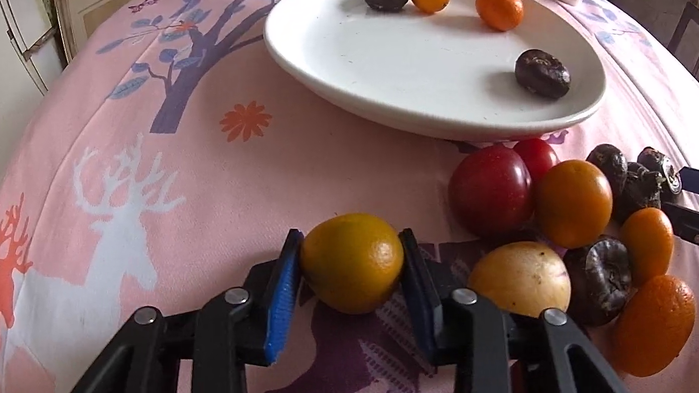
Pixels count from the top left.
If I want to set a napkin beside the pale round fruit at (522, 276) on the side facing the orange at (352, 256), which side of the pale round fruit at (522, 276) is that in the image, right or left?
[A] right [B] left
[B] left

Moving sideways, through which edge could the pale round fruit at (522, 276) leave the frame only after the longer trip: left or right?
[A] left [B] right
[A] left

